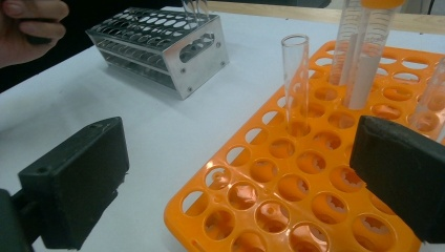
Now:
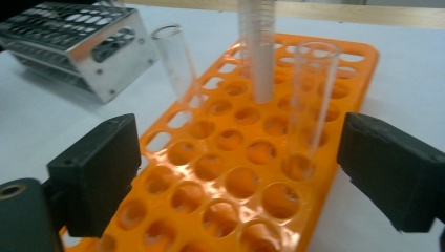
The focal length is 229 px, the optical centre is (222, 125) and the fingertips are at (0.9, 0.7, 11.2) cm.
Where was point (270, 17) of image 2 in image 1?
[384, 31]
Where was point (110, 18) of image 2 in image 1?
[196, 23]
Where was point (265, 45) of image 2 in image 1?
[371, 56]
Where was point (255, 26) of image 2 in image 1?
[364, 38]
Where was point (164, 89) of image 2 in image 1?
[236, 90]
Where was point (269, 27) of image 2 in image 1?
[381, 41]
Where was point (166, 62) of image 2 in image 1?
[284, 67]
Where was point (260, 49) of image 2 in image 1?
[366, 60]
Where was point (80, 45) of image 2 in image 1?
[172, 47]
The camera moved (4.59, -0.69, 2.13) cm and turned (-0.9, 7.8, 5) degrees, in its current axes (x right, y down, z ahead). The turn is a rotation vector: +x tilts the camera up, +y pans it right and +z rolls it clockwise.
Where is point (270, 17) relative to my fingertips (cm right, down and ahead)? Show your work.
In image 1: (384, 31)
Lens distortion: small
With the camera's turn undone = (384, 31) rotated by (0.9, -7.8, -5) degrees = (334, 23)
Disparity in x = 334 - 270 = 64 px
Pixels from centre = 334 - 222 = 112 px
Depth = (focal length * move right - pixels from centre * move ahead) / disparity = (229 * 4.59 - 112 * 2.13) / 64 = (1051.11 - 238.56) / 64 = 812.55 / 64 = 12.7 cm
Right of the camera = (x - centre x) * depth / focal length = (270 - 222) * 12.7 / 229 = 2.7 cm
Down from the camera = (y - centre y) * depth / focal length = (17 - 125) * 12.7 / 229 = -6.0 cm
From the fingertips = (right, down, depth) - fingertips = (2.7, -6.0, 12.7) - (0.9, 0.7, 11.2) = (1.8, -6.7, 1.5) cm
Is that point where the fingertips would close? no
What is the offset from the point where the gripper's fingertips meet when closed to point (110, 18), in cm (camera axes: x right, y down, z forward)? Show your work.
In image 1: (196, 23)
Lens distortion: small
With the camera's turn undone = (196, 23) rotated by (0.9, -7.8, -5) degrees = (154, 20)
Disparity in x = 154 - 110 = 44 px
Pixels from centre = 154 - 222 = -68 px
Depth = (focal length * move right - pixels from centre * move ahead) / disparity = (229 * 4.59 - (-68) * 2.13) / 44 = (1051.11 - (-144.84)) / 44 = 1195.95 / 44 = 27.2 cm
Right of the camera ~ -13.4 cm
Down from the camera ~ -12.9 cm
From the fingertips = (right, down, depth) - fingertips = (-13.4, -12.9, 27.2) - (0.9, 0.7, 11.2) = (-14.3, -13.6, 16.0) cm
Is that point where the fingertips would close? no
